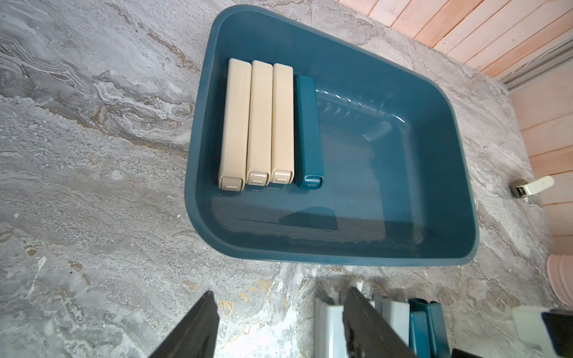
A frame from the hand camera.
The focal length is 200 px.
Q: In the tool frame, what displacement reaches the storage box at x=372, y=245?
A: right 120 millimetres, then down 104 millimetres, then forward 142 millimetres
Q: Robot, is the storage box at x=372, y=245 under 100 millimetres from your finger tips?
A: no
